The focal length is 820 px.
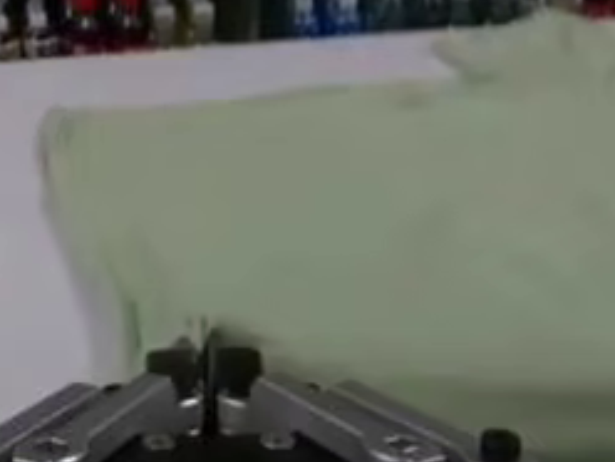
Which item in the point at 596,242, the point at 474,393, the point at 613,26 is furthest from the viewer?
the point at 613,26

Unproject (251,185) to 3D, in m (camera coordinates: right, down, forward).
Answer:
(-0.036, -0.029, 0.519)

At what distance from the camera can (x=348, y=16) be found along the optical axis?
4.856 ft

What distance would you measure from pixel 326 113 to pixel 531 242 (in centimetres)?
17.8

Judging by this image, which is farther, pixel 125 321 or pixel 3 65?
pixel 3 65

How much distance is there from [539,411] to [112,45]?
1.152 meters

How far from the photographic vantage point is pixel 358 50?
0.702 m

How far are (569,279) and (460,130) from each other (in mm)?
162

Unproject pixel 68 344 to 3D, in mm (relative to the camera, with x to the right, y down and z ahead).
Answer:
(-117, 55, 391)

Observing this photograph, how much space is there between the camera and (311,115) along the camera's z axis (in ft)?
1.949

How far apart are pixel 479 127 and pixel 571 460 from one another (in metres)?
0.286

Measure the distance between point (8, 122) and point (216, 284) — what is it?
23.2 centimetres

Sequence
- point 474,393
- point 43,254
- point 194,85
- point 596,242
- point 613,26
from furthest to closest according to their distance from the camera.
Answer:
point 613,26 → point 194,85 → point 596,242 → point 43,254 → point 474,393

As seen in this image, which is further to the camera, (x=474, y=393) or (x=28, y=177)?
(x=28, y=177)

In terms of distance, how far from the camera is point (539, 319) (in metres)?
0.436

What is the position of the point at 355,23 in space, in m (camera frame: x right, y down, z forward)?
(0.083, -0.374, 1.496)

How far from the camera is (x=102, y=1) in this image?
1385 millimetres

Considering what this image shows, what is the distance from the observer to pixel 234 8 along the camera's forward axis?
141.1 cm

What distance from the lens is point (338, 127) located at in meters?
0.580

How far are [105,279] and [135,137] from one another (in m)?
0.152

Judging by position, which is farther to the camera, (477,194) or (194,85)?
(194,85)

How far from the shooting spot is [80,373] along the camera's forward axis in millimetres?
377

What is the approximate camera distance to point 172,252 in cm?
45.6
